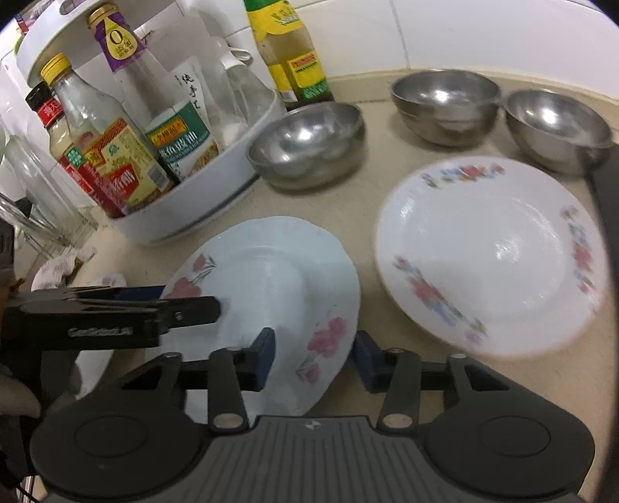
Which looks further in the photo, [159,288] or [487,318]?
[159,288]

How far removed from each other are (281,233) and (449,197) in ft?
0.434

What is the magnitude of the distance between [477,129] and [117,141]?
0.342m

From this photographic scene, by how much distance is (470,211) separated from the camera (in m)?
0.189

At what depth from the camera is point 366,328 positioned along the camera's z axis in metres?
0.175

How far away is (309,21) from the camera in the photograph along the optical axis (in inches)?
11.56

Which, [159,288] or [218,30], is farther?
[218,30]

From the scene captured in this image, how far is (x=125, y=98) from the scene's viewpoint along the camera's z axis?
20.7cm

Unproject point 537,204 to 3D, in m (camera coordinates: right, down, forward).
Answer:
(0.174, -0.049, 0.167)

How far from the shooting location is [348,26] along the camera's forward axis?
285mm

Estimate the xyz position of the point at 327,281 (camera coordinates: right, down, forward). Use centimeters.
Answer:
(0.9, 0.8, 16.3)

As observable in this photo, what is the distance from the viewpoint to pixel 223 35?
1.123ft

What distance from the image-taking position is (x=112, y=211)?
0.296 m

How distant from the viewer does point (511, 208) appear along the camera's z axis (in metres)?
0.177

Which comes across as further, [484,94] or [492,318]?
[484,94]

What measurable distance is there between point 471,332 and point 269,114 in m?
0.297

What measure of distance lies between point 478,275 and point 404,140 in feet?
0.610

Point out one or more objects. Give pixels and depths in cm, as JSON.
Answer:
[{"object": "white bottle tray", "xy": [201, 209], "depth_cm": 28.8}, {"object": "white floral plate", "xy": [491, 255], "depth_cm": 16.5}]
